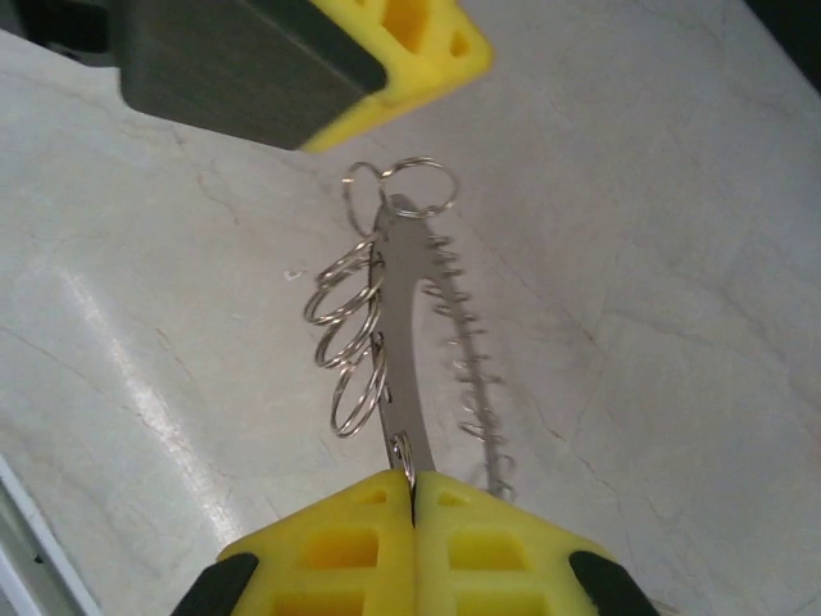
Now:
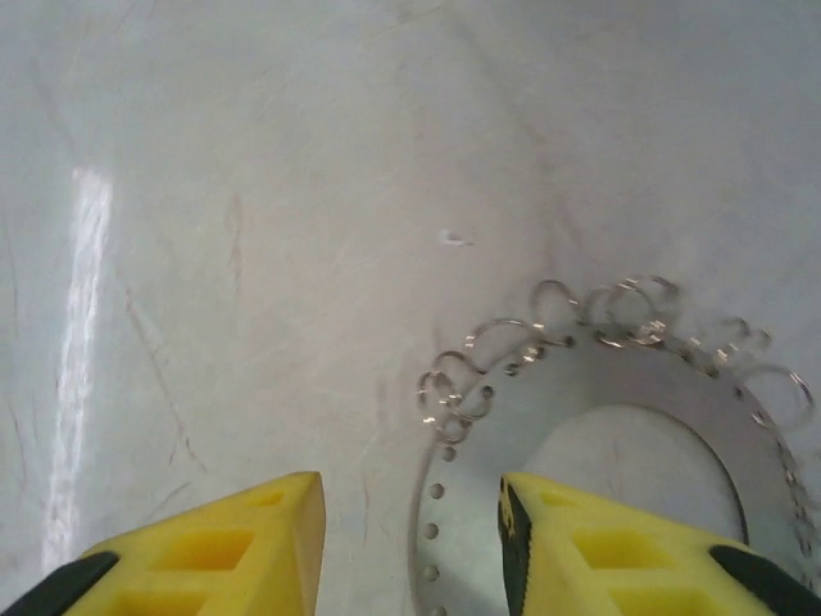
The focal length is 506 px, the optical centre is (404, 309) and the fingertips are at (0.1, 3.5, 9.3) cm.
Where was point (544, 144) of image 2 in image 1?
[318, 175]
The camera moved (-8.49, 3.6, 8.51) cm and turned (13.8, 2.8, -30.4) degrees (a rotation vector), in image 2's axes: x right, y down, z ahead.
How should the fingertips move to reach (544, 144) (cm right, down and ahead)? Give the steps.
Same point in image 1: (318, 175)
Lens distortion: small
With the camera's turn undone = (318, 175) rotated by (-13.8, -2.8, 30.4) degrees = (344, 264)
Shift in x = 344 − 544 = -200 px
Pixels from centre = 344 − 404 = -60 px
Depth = (focal length × move right − pixels from centre × move ahead) / shift = (506 × (-8.49) − (-60) × 8.51) / (-200) = (-4295.94 − (-510.6)) / (-200) = -3785.34 / (-200) = 18.9 cm
Right of the camera = (x − centre x) × depth / focal length = (544 − 404) × 18.9 / 506 = 5.2 cm
Down from the camera = (y − centre y) × depth / focal length = (144 − 309) × 18.9 / 506 = -6.2 cm
Offset = (right, down, depth) − fingertips = (5.2, -6.2, 18.9) − (0.1, 3.5, 9.3) = (5.1, -9.7, 9.6) cm
Between the fingers? no
